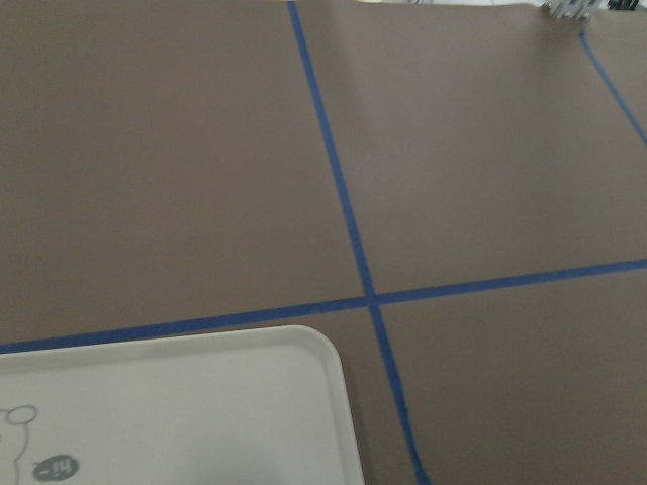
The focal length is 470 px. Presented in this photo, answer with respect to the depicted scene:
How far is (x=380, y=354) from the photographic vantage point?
390mm

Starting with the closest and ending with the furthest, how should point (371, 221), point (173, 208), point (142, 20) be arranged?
point (173, 208)
point (371, 221)
point (142, 20)

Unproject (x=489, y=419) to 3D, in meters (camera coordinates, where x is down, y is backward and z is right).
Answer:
(0.142, -0.381, 0.134)

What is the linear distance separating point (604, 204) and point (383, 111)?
0.853 feet

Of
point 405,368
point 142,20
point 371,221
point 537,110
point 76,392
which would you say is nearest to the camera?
point 76,392

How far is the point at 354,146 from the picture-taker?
48.7 cm

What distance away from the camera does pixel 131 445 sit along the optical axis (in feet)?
1.078

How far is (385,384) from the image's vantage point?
380 millimetres

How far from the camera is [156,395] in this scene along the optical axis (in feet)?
1.135

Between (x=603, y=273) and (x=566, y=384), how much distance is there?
0.130m

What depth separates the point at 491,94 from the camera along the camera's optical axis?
1.836ft

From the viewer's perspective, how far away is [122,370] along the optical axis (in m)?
0.350

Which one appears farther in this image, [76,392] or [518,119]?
[518,119]

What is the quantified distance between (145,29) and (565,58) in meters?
0.524

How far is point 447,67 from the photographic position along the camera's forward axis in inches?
22.35

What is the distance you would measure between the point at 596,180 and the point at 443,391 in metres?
0.316

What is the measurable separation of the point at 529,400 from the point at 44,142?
482 millimetres

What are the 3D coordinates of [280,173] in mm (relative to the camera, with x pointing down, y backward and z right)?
(-70, -456, -42)

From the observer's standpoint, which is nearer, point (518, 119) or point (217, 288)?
point (217, 288)

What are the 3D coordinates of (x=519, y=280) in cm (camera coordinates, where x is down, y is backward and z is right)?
(3.3, -44.6, 18.5)

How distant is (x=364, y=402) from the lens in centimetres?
37.0

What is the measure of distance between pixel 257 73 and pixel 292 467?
390mm

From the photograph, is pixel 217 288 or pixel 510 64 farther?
pixel 510 64
